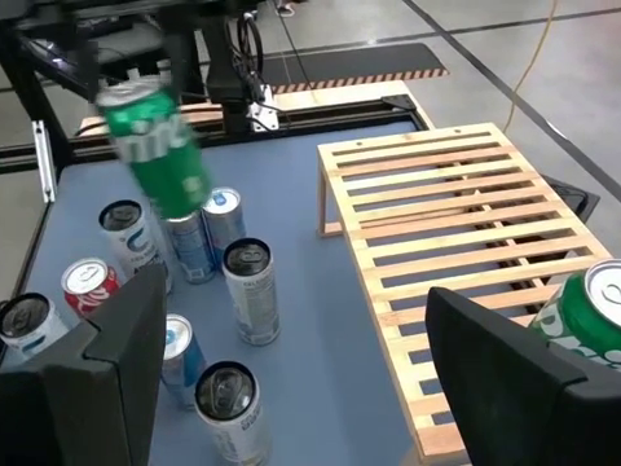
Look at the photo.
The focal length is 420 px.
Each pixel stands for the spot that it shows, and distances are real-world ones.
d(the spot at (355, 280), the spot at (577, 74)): 295.6 cm.
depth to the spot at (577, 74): 282.3 cm.
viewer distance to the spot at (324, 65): 298.4 cm.
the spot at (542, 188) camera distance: 51.8 cm.
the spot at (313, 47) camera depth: 319.2 cm.
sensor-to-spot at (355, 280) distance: 63.4 cm.
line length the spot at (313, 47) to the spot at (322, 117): 254.3 cm.
